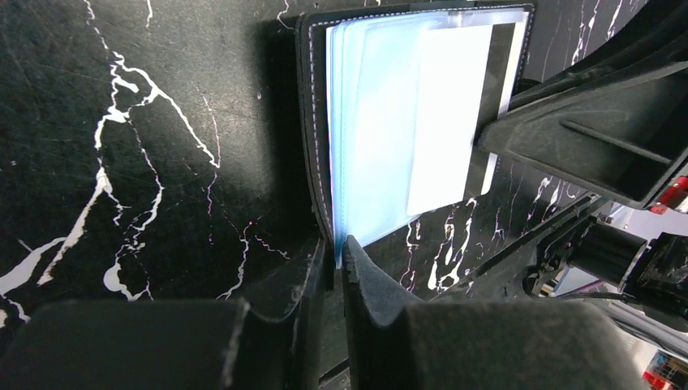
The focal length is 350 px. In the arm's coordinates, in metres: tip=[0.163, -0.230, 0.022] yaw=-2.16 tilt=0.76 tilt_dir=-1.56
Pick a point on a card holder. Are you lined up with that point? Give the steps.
Card holder: at (314, 24)
Where the gripper would land if it went straight down: (319, 230)
Error right in the picture: about -0.015 m
Error up in the picture: about 0.082 m
Picture right, in the arm's axes = (cos(yaw), sin(yaw)) = (cos(-2.16), sin(-2.16)) = (-0.556, -0.831)
Picture up, in the arm's axes = (-sin(yaw), cos(yaw)) = (0.831, -0.556)
Move = error right * picture right + error up * picture up = -0.015 * (-0.556, -0.831) + 0.082 * (0.831, -0.556) = (0.076, -0.033) m
Goal = tip + move = (0.163, -0.230) + (0.076, -0.033) = (0.239, -0.263) m
Distance to move = sqrt(0.076^2 + (-0.033)^2) = 0.083 m
Lined up (within 0.02 m)? 0.083 >= 0.02, so no
